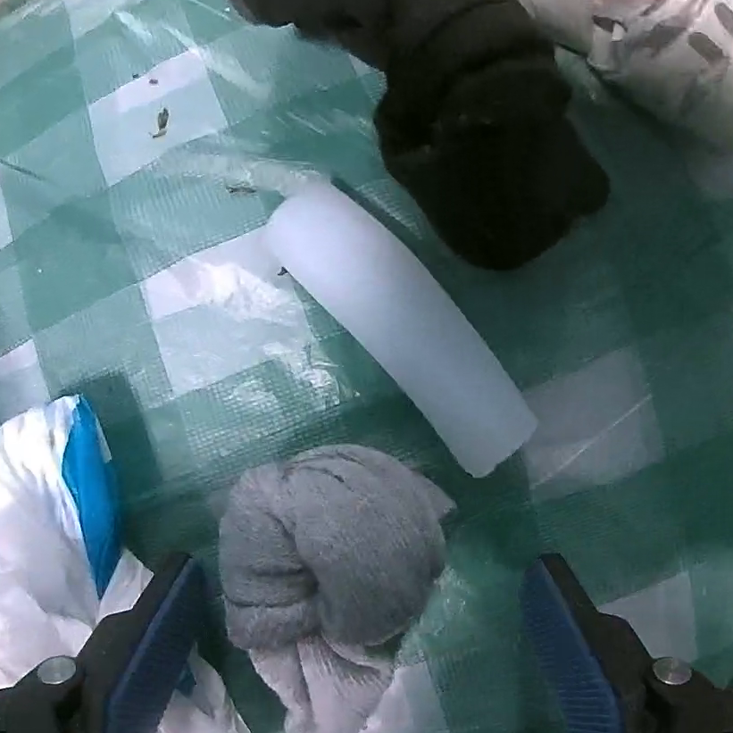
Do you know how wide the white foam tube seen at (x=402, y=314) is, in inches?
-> 0.8 inches.
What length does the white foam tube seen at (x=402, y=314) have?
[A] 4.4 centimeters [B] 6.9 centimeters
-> [B]
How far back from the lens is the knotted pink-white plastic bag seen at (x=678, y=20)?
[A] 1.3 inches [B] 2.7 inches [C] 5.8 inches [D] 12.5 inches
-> [B]
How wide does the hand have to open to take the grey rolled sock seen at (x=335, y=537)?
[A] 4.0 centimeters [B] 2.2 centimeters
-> [A]
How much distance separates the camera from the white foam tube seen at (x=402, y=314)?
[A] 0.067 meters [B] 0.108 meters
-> [B]
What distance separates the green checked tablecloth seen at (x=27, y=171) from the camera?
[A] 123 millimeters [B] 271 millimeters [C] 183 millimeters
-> [A]
